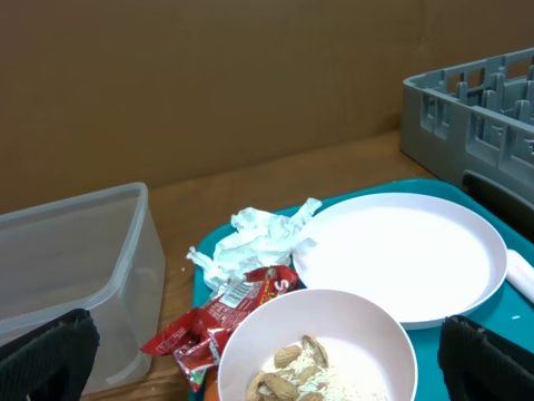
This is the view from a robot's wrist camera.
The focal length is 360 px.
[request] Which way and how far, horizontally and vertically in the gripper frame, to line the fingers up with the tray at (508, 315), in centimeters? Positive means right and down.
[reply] 18.1, 12.3
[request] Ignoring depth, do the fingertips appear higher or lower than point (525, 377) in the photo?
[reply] higher
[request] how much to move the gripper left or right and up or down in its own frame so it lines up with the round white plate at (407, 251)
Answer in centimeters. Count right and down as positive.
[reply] 13.4, 12.5
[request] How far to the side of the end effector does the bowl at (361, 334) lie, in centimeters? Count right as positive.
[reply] 6.6
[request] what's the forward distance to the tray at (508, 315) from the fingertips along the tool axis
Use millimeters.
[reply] 134
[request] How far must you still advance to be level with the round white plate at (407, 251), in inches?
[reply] 8.7
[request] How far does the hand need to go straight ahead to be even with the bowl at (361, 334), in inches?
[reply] 4.6
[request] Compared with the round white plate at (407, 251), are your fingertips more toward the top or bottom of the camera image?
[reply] bottom
